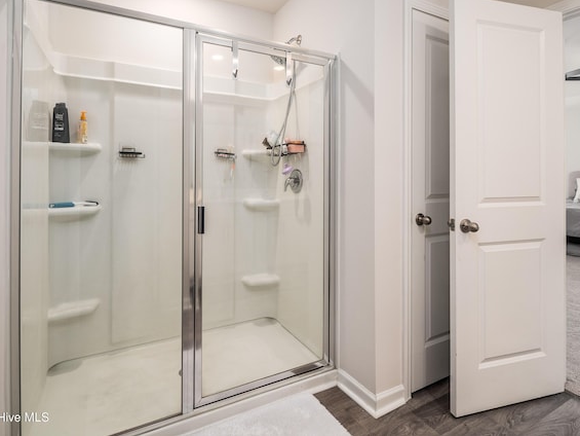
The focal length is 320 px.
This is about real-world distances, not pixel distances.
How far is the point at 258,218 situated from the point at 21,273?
125 centimetres

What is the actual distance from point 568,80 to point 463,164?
4.87 meters

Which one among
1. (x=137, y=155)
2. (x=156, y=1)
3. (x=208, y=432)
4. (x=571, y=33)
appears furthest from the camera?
(x=571, y=33)

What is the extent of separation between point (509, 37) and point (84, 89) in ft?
7.73

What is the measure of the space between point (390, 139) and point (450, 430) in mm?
1452

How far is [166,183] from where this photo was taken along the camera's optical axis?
179 centimetres

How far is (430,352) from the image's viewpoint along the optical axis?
6.18 ft

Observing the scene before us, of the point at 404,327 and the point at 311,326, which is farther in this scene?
the point at 311,326

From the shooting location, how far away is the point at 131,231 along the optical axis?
6.40 ft

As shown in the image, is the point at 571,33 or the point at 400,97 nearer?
the point at 400,97

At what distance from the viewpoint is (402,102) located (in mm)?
1709

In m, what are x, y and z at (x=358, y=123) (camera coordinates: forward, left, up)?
(1.74, -0.38, 0.51)

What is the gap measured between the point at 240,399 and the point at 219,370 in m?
0.21

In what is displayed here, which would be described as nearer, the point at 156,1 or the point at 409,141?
the point at 409,141

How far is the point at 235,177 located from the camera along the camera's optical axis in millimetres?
1921

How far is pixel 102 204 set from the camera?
1902 mm

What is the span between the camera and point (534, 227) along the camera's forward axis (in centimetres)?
172

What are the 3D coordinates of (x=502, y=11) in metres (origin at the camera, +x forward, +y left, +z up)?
(1.64, -1.08, 1.05)

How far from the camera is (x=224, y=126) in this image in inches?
73.0

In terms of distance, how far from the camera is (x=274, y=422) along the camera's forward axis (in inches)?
61.7

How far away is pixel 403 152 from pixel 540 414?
1.49 meters

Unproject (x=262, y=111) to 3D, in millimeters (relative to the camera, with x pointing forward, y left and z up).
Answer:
(2066, 182, 694)

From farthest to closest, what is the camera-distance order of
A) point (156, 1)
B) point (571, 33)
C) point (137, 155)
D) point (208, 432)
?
point (571, 33)
point (156, 1)
point (137, 155)
point (208, 432)
